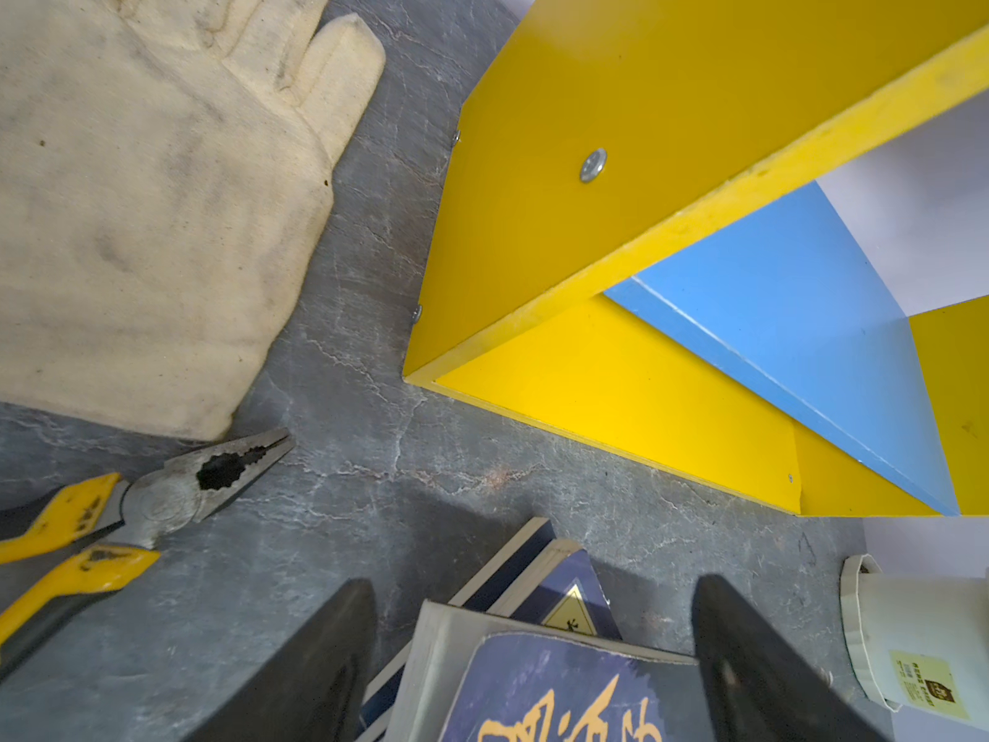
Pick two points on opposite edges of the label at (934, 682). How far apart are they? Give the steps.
True span ~ 5.0 cm
Edge pixels: (906, 694), (952, 676)
Span in pixels = sqrt((952 - 906)**2 + (694 - 676)**2) = 49 px
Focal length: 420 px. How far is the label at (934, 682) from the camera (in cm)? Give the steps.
Distance = focal length * true span / span in pixels = 420 * 5.0 / 49 = 42.9 cm
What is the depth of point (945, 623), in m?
0.444
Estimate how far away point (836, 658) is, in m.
0.477
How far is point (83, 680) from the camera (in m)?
0.133
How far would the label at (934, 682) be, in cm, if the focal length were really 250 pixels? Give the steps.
Distance = focal length * true span / span in pixels = 250 * 5.0 / 49 = 25.5 cm
